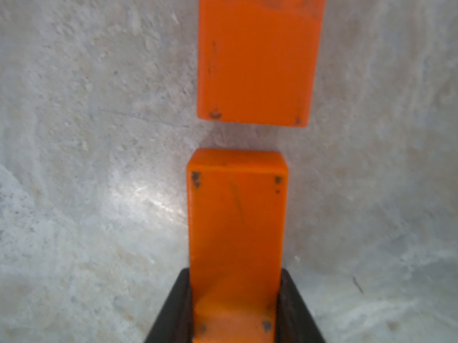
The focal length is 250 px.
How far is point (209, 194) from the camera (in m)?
0.07
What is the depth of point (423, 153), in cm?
8.0
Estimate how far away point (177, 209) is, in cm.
9.2
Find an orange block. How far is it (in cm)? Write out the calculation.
Position in the image: (236, 180)
Edge pixels: (190, 256), (281, 256)
Size in pixels = 281 − 190 = 91 px
Real size ≈ 2.8 cm
Distance = focal length × real size / size in pixels = 250 × 2.8 / 91 = 7.7 cm
